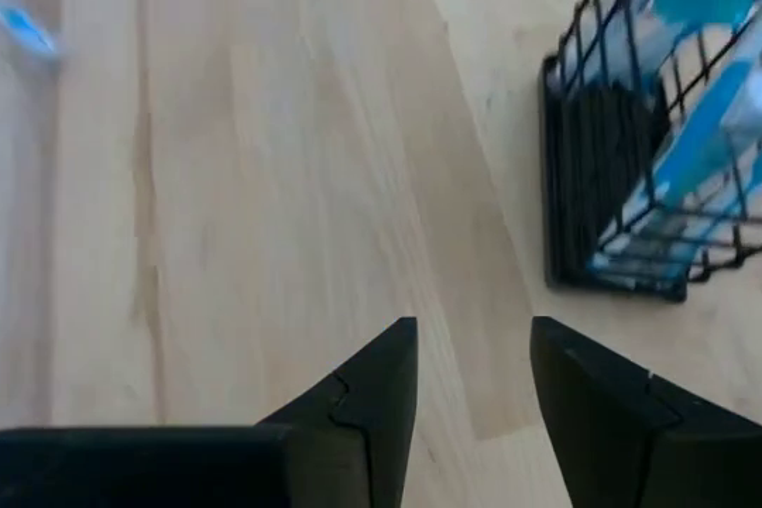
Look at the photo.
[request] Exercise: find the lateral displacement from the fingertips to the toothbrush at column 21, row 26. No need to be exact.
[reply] 24cm left.
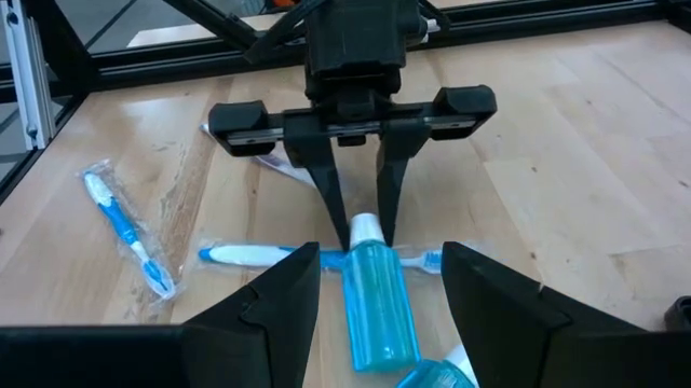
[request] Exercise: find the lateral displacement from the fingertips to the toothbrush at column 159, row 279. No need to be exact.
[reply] 13cm left.
